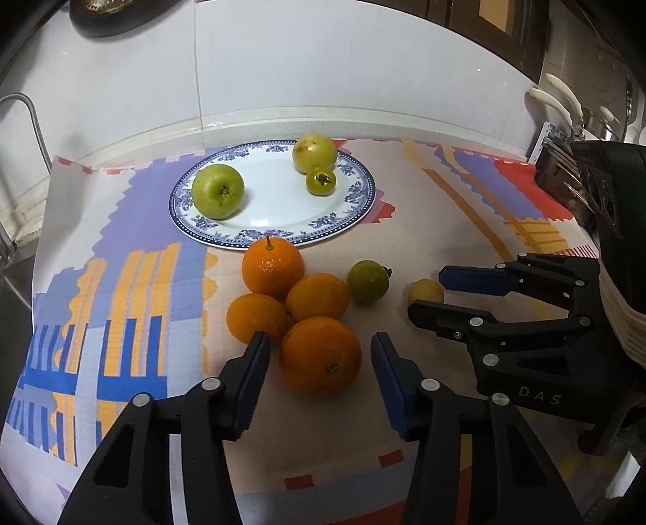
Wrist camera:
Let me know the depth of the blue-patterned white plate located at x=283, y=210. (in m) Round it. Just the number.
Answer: 0.22
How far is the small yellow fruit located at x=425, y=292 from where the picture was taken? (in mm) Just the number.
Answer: 151
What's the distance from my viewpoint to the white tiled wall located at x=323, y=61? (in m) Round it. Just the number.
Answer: 0.25
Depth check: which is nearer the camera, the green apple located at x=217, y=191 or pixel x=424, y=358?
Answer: pixel x=424, y=358
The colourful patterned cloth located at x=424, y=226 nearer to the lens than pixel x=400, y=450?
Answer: No.
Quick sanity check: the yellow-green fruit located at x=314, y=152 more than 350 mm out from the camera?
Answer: No.
